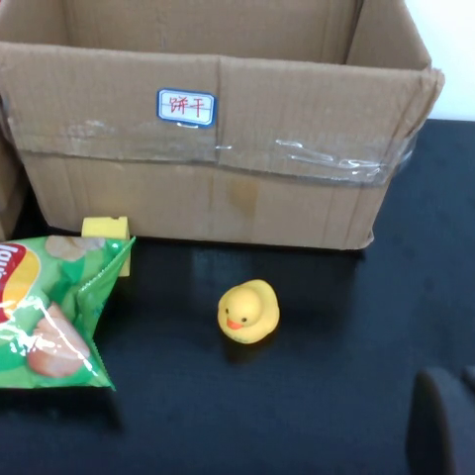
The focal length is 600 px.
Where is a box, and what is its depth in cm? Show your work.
Pixel: (243, 121)
Edge pixels: (8, 124), (422, 124)
Size in the image = 422 − 8 = 414 px
Actual size ≈ 28.1 cm
Depth = focal length × actual size / size in the image = 600 × 28.1 / 414 = 40.7 cm
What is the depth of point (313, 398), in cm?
43.6
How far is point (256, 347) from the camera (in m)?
0.460
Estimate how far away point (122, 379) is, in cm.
44.0
